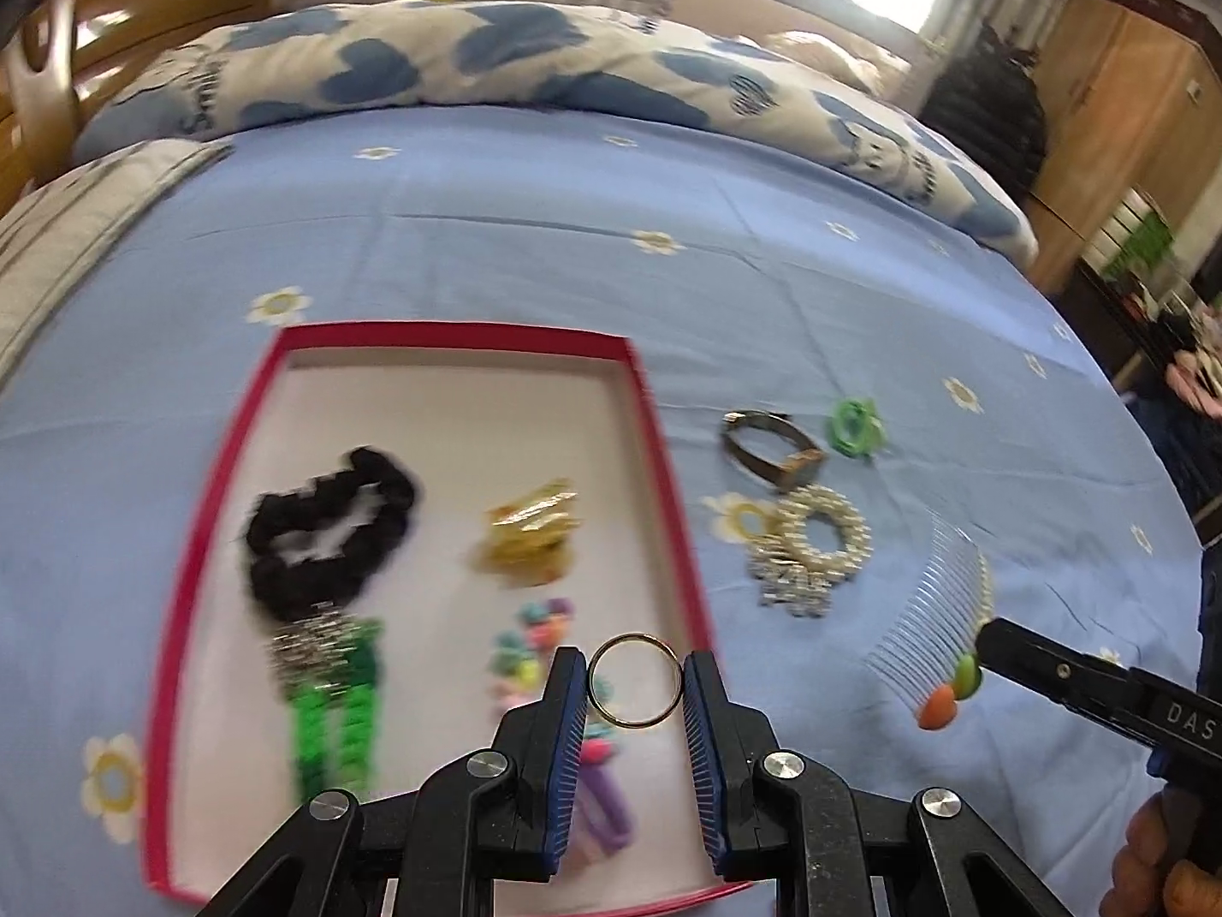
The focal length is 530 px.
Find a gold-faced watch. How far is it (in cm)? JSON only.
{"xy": [802, 465], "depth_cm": 28.5}
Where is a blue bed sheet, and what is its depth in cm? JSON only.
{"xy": [774, 282], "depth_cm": 43.5}
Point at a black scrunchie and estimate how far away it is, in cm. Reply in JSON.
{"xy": [293, 592], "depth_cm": 17.1}
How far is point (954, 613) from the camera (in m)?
0.18
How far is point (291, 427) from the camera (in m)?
0.23
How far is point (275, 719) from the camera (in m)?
0.16
